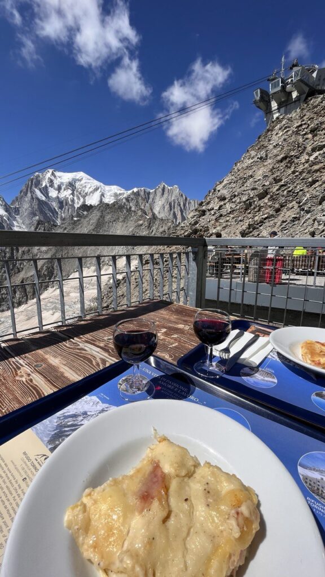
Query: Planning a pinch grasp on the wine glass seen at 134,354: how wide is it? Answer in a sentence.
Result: It measures about 2.4 inches.
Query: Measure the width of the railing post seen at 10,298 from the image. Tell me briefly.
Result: About 0.7 inches.
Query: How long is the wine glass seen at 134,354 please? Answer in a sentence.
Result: I'd say 5.7 inches.
